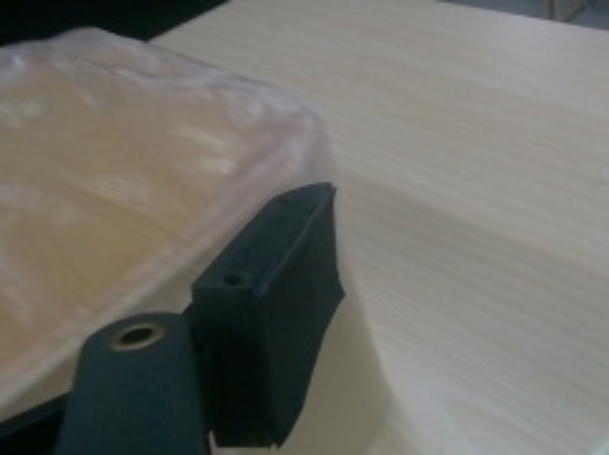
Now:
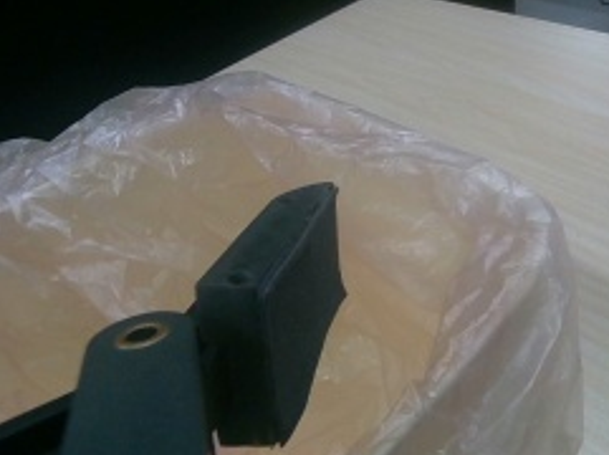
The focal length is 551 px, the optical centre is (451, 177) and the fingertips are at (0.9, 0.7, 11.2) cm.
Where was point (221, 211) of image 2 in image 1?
[67, 158]
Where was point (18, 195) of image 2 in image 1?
out of view
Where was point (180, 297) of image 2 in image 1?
[28, 239]
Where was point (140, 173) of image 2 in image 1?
out of view
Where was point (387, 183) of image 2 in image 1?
[192, 109]
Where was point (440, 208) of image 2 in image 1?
[236, 127]
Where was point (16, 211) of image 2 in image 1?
out of view
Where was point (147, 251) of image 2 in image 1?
out of view
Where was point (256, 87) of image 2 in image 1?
[90, 40]
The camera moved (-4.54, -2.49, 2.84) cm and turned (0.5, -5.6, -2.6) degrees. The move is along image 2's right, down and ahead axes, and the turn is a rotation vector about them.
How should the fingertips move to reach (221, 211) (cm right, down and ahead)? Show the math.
In image 1: (67, 158)
Lens distortion: small
Corrected for the turn = (67, 158) rotated by (-0.5, 5.6, 2.6) degrees = (143, 149)
Disparity in x = 143 − 221 = -78 px
Pixels from centre = 143 − 451 = -308 px
Depth = (focal length × move right − pixels from centre × move ahead) ÷ disparity = (551 × (-4.54) − (-308) × 2.84) ÷ (-78) = (-2501.54 − (-874.72)) ÷ (-78) = -1626.82 ÷ (-78) = 20.9 cm
Right of the camera = (x − centre x) × depth ÷ focal length = (221 − 451) × 20.9 ÷ 551 = -8.7 cm
Down from the camera = (y − centre y) × depth ÷ focal length = (211 − 177) × 20.9 ÷ 551 = 1.3 cm
From the fingertips = (right, down, depth) − fingertips = (-8.7, 1.3, 20.9) − (0.9, 0.7, 11.2) = (-9.6, 0.6, 9.7) cm
If I closed now, would that point be between the fingertips? no
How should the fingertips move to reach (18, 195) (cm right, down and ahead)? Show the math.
In image 1: out of view, so can't triangulate
Estimated depth ≈ 17.8 cm
Right of the camera = (x − centre x) × depth ÷ focal length = (18 − 451) × 17.8 ÷ 551 = -14.0 cm
Down from the camera = (y − centre y) × depth ÷ focal length = (195 − 177) × 17.8 ÷ 551 = 0.6 cm
From the fingertips = (right, down, depth) − fingertips = (-14.0, 0.6, 17.8) − (0.9, 0.7, 11.2) = (-14.9, -0.1, 6.6) cm
If I closed now, would that point be between the fingertips? no
